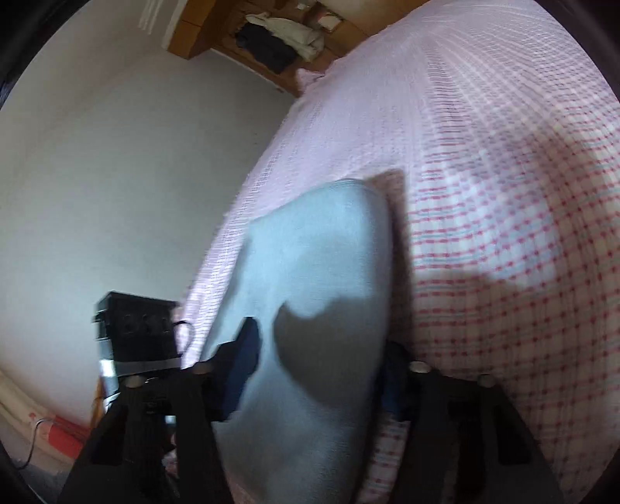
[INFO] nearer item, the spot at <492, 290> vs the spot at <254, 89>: The spot at <492, 290>
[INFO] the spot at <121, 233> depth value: 1.2 metres
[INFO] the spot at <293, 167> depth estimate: 0.4 metres
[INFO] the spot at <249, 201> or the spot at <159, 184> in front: The spot at <249, 201>
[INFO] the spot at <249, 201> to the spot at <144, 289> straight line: 1.2 metres
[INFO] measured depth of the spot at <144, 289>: 1.3 metres
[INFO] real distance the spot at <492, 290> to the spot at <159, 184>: 1.9 metres
